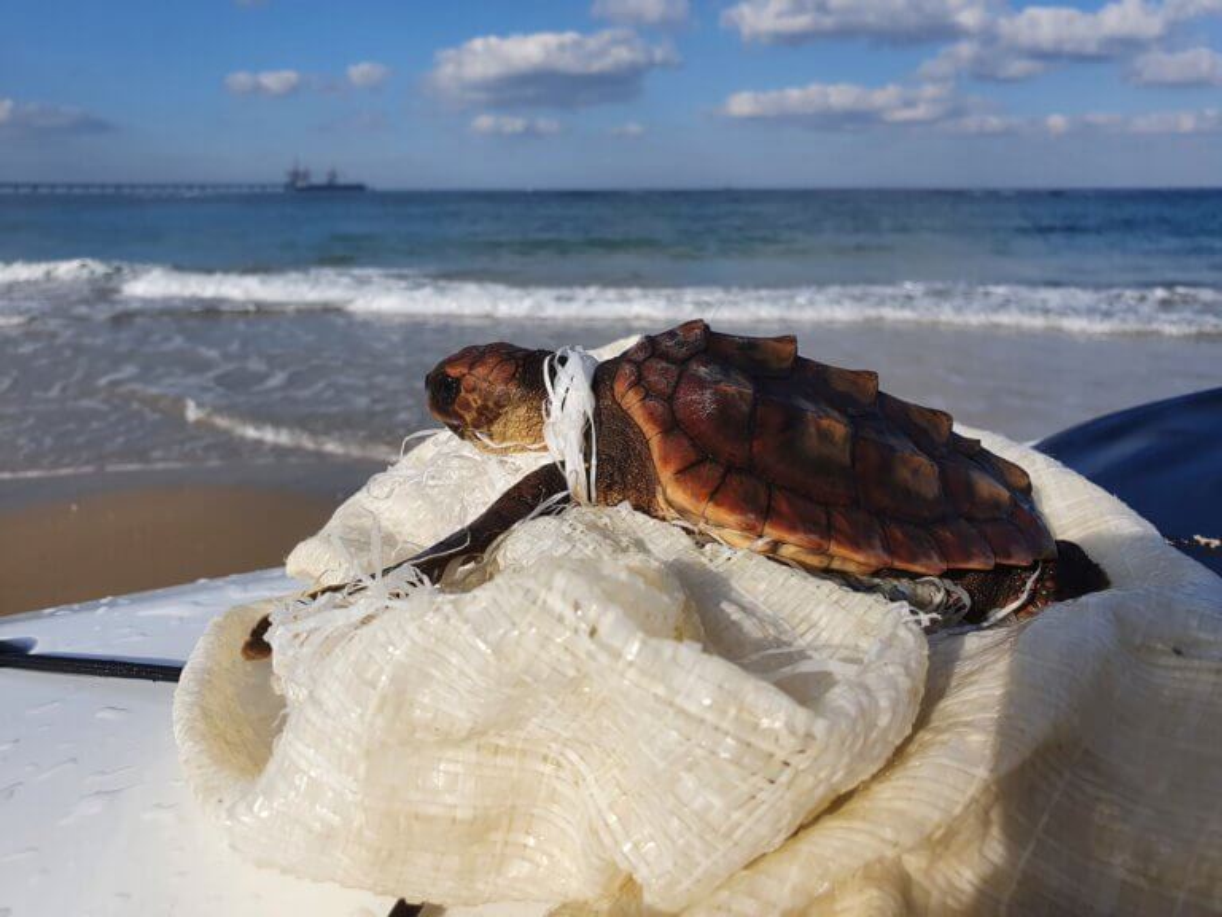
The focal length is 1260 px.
The tangled plastic strand near (572, 419) has a width of 1.9cm.
The depth at the tangled plastic strand near (572, 419) is 48.5cm.
